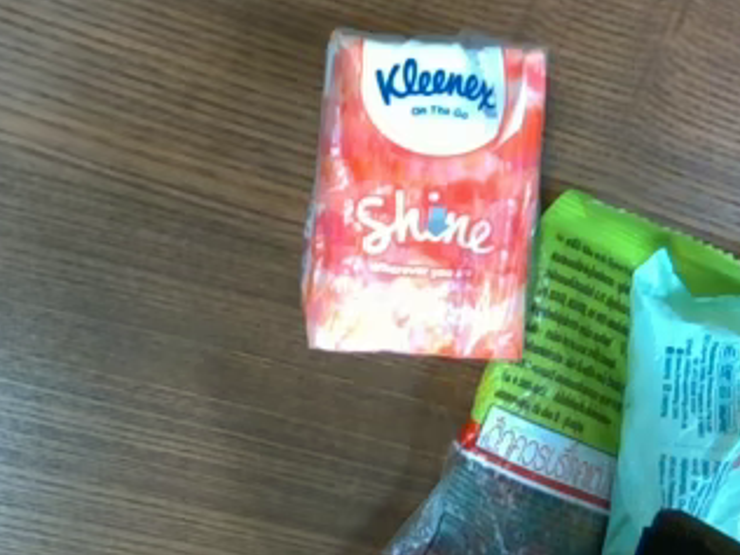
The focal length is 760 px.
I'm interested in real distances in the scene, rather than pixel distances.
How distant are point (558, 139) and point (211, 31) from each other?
9.8 centimetres

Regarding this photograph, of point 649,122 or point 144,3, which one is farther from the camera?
point 649,122

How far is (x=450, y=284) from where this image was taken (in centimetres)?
18.5

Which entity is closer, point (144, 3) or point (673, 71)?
point (144, 3)

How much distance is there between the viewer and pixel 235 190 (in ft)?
0.671

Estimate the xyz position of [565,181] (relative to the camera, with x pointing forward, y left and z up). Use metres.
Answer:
(0.219, -0.053, 0.026)

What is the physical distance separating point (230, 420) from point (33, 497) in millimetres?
64

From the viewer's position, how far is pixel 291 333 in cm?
21.6

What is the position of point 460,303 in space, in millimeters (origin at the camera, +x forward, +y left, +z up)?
(187, -21, -6)

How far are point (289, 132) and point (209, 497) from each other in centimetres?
11.0

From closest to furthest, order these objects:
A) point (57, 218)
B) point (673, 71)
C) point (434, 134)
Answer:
point (434, 134) < point (57, 218) < point (673, 71)

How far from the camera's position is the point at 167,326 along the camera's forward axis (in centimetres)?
20.9

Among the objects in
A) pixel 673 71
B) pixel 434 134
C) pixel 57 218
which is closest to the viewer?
pixel 434 134

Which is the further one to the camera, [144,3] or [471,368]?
[471,368]

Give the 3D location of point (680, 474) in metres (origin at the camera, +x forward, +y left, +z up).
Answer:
(0.211, -0.080, -0.052)

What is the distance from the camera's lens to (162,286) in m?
0.207

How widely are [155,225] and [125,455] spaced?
0.069m

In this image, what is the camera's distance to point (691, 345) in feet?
0.684

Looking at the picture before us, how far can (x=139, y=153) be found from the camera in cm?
19.8

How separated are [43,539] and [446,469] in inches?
4.86

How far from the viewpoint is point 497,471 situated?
0.229 meters

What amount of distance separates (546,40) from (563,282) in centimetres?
6.5

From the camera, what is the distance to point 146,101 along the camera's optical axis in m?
0.196
